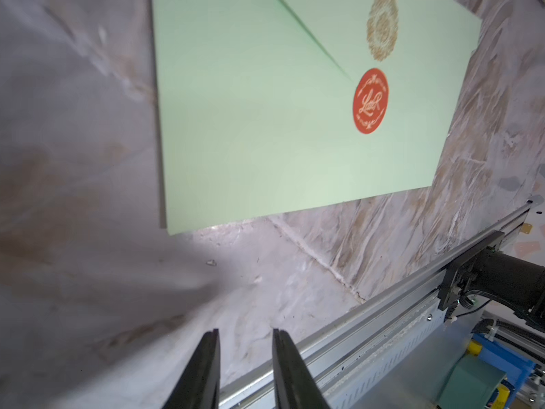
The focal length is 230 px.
What depth would a depth sensor at the camera report for pixel (x=301, y=289)? (Unit: m) Return JSON.
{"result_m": 0.146}
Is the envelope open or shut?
The envelope appears to be shut, with its flap folded down.
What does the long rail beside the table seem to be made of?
It seems to be made of a silvery metal, probably aluminium.
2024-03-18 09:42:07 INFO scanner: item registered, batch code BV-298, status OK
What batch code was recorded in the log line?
BV-298
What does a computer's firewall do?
Filters network traffic
Any idea how far the light green envelope seen at (x=260, y=124) is from the gold seal seen at (x=382, y=30)? (Unit: m) Return JSON.
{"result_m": 0.084}
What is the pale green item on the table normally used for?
Holding a letter or card
